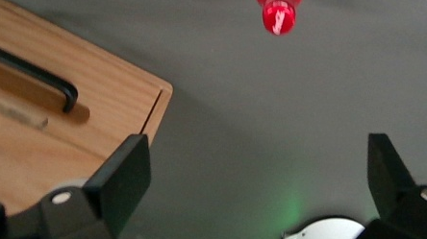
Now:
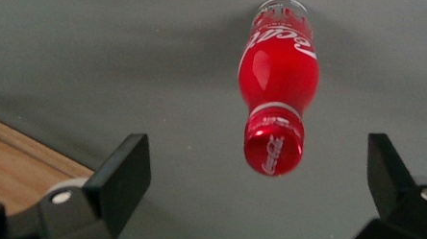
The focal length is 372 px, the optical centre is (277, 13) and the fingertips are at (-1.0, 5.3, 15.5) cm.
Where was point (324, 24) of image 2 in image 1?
out of view
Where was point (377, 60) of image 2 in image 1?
out of view
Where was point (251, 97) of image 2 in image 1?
out of view
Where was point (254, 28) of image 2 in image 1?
out of view
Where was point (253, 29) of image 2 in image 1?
out of view
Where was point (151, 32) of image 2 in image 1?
out of view
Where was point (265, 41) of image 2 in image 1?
out of view
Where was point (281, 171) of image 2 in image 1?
[283, 31]
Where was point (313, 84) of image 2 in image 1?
out of view
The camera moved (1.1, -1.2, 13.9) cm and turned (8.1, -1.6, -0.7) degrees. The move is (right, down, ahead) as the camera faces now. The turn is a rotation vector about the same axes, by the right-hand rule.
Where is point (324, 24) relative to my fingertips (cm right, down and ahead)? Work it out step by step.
Same point in image 1: out of view, so can't triangulate
Depth by eye ≈ 33.8 cm
Right of the camera = (x - centre x) * depth / focal length = (324 - 277) * 33.8 / 372 = 4.3 cm
Down from the camera = (y - centre y) * depth / focal length = (24 - 13) * 33.8 / 372 = 1.0 cm
Offset = (right, down, depth) - fingertips = (4.3, 1.0, 33.8) - (-1.0, 5.3, 15.5) = (5.3, -4.3, 18.3) cm
Is that point where the fingertips would close? no
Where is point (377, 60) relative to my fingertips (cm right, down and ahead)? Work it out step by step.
Same point in image 1: out of view, so can't triangulate
Depth by eye ≈ 34.8 cm
Right of the camera = (x - centre x) * depth / focal length = (377 - 277) * 34.8 / 372 = 9.4 cm
Down from the camera = (y - centre y) * depth / focal length = (60 - 13) * 34.8 / 372 = 4.4 cm
Offset = (right, down, depth) - fingertips = (9.4, 4.4, 34.8) - (-1.0, 5.3, 15.5) = (10.4, -0.9, 19.3) cm
Is that point where the fingertips would close? no
